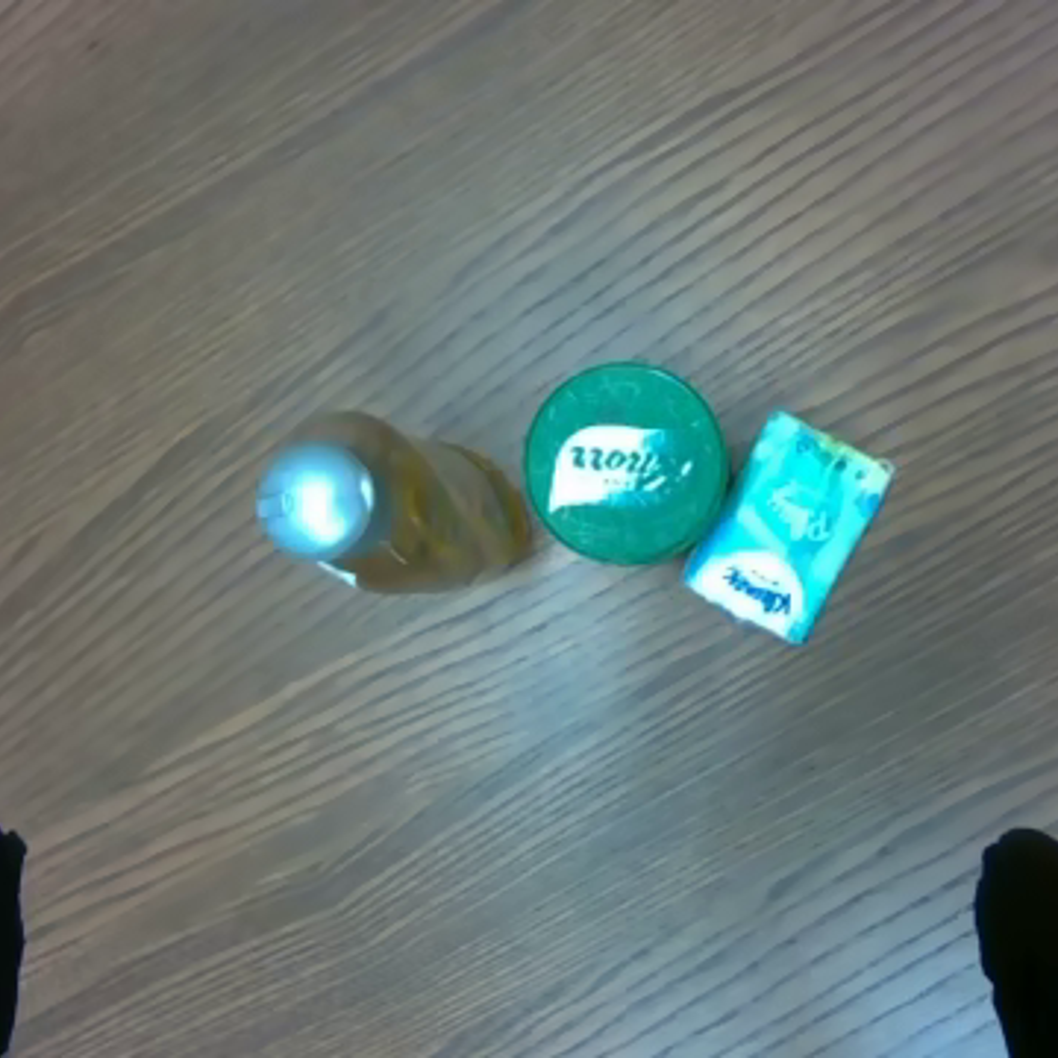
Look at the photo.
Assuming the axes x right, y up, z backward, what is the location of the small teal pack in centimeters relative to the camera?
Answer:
9.0, -1.1, -34.7
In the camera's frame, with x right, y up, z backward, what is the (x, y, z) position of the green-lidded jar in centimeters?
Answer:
3.2, 2.2, -29.7
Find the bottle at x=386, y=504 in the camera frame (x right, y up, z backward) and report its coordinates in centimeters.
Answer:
-3.4, 0.6, -24.0
